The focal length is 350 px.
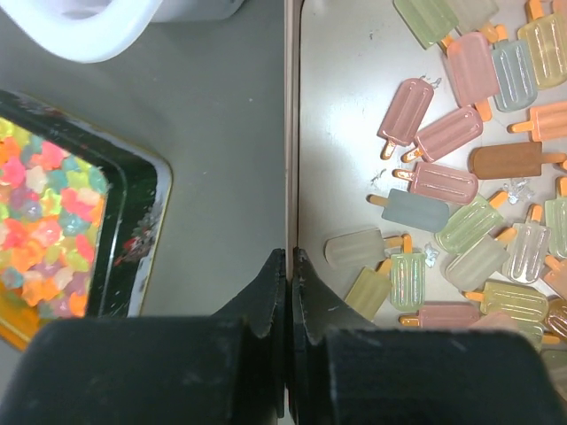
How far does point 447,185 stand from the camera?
15.3cm

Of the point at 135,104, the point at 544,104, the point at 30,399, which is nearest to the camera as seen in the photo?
the point at 30,399

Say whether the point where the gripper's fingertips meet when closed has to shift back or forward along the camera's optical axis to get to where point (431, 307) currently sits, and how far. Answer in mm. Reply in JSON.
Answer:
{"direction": "forward", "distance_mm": 19}

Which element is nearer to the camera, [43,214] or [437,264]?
[437,264]

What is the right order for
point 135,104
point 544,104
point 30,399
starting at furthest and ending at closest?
point 135,104, point 544,104, point 30,399

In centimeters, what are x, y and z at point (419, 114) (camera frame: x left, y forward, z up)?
(-5.7, 14.8, 4.2)

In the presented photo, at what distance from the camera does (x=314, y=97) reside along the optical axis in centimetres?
15.4

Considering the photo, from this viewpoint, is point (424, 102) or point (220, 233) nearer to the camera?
point (424, 102)

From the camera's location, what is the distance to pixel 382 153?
0.154m

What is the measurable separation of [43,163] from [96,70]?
0.279 feet

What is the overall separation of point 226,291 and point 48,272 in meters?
0.161

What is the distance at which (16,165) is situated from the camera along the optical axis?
10.88 inches

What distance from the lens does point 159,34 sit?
224 mm

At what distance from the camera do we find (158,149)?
0.795ft

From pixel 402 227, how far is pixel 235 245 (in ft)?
0.387

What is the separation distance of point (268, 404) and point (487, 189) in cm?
13.4

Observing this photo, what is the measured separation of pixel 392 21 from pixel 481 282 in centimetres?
12.3

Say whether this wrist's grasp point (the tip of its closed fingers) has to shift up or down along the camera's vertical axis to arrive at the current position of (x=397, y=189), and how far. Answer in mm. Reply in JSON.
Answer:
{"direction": "up", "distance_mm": 30}

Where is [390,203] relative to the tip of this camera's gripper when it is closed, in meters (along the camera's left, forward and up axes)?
(-0.046, 0.009, 0.024)

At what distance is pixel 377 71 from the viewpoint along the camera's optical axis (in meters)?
0.148

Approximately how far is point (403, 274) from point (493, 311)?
45mm

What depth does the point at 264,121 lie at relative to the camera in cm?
21.1

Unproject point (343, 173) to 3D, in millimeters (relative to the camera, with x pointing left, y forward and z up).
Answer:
(-25, 159, 18)

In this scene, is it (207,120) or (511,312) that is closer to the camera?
(511,312)

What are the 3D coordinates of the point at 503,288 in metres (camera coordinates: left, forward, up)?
(-0.100, 0.159, -0.035)

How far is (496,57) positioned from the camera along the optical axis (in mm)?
140

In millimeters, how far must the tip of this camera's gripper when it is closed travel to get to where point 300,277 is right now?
41
